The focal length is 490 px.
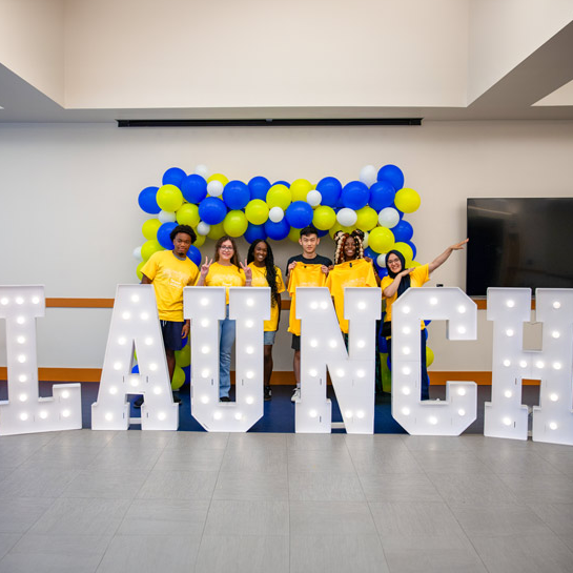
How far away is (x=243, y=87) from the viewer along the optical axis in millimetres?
4419

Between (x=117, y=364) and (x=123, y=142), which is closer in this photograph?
(x=117, y=364)

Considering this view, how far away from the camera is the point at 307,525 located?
82.5 inches

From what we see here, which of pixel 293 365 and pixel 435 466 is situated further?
pixel 293 365

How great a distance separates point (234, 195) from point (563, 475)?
305cm

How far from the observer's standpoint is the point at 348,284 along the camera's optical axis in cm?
394

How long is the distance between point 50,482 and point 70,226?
3.14m

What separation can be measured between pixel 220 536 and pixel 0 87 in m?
3.90

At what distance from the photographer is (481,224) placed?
4804 millimetres

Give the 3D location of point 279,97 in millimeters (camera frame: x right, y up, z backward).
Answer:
(-65, 1687, -4416)

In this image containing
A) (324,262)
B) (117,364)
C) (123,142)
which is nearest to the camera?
(117,364)

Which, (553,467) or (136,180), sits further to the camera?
(136,180)

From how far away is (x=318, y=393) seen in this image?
3.18 metres

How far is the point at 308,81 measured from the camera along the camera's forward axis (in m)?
4.40

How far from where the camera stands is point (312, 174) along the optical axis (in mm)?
4882

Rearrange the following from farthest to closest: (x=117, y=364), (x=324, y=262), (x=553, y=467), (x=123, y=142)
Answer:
(x=123, y=142) → (x=324, y=262) → (x=117, y=364) → (x=553, y=467)

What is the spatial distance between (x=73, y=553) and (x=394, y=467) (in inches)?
64.1

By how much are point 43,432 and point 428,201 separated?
3.89 metres

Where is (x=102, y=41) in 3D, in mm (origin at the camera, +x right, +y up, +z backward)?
(-1646, 2193, -4466)

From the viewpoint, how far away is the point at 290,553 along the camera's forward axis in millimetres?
1895

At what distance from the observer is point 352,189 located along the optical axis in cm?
419

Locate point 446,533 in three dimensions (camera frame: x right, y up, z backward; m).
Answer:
(0.67, -1.03, -2.04)

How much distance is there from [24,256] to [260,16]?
10.7 ft
